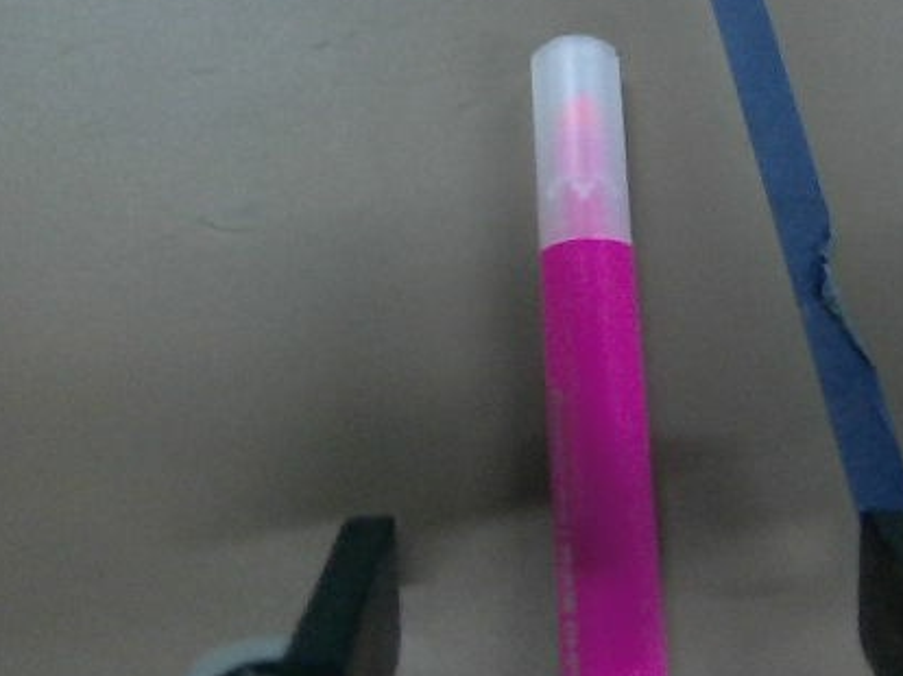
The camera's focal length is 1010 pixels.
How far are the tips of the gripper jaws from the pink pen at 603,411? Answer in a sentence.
The gap from the gripper tips to the pink pen at 603,411 is around 2.5 centimetres.
